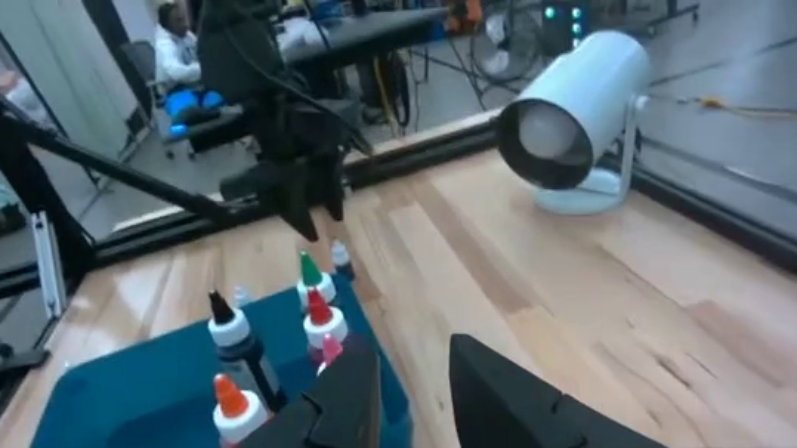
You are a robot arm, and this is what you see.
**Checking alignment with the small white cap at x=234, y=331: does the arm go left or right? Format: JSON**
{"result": "left"}

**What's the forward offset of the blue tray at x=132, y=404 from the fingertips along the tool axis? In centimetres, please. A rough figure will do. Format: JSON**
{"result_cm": 26}

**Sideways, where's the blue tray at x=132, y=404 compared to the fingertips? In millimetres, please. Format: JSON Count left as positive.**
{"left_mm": 220}

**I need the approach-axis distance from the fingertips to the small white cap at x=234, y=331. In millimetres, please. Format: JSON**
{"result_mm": 209}

